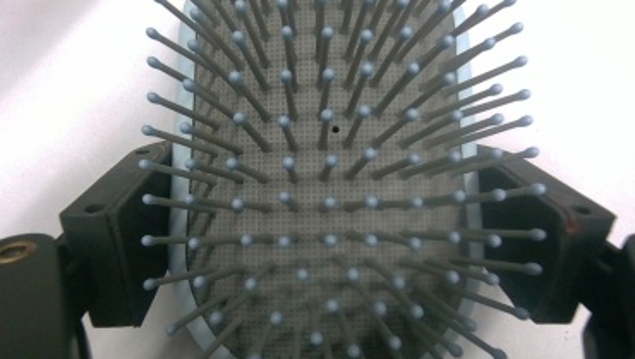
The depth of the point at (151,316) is 9 cm.
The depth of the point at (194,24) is 8 cm.
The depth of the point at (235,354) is 8 cm.
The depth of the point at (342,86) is 9 cm.
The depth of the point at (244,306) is 8 cm.
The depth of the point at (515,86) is 11 cm.
